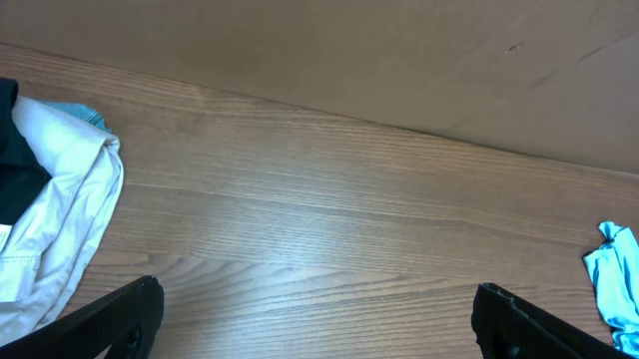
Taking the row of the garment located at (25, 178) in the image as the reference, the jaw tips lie below it.
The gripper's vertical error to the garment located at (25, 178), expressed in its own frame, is 6.3 centimetres down.
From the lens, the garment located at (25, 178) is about 31.0 centimetres away.
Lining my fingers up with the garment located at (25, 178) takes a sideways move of 28.5 centimetres left.
